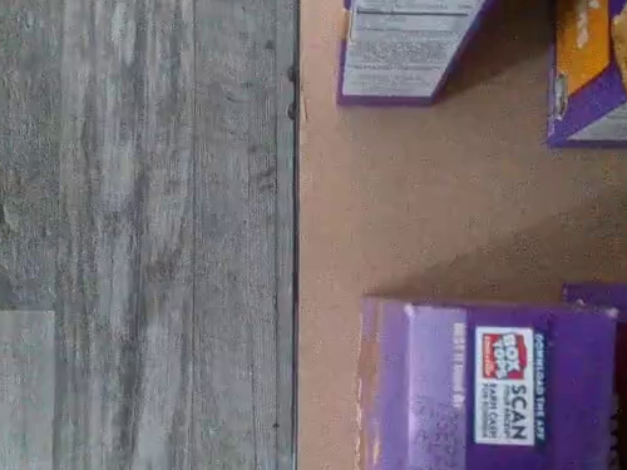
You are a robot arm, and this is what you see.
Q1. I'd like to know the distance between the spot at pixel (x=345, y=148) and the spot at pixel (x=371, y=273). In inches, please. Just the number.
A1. 2.5

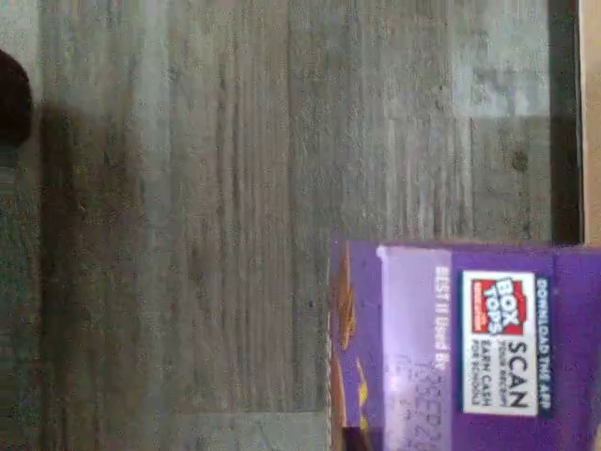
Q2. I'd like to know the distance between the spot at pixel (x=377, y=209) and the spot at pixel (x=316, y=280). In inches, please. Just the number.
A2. 3.2

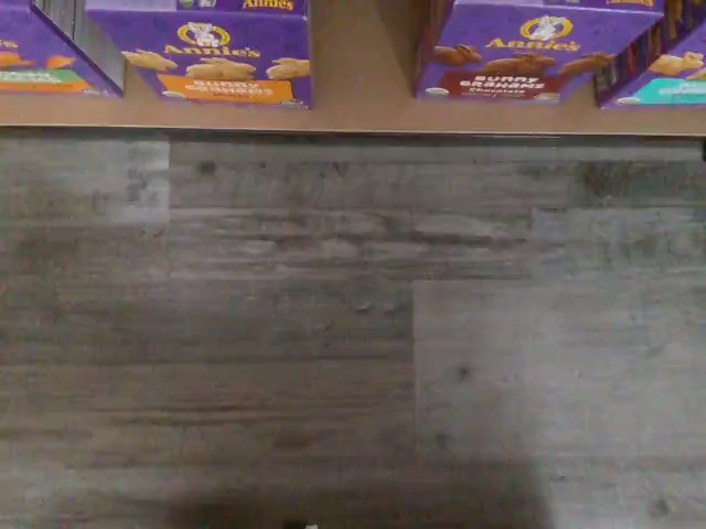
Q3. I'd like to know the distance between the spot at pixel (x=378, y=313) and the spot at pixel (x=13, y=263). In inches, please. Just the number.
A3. 14.5

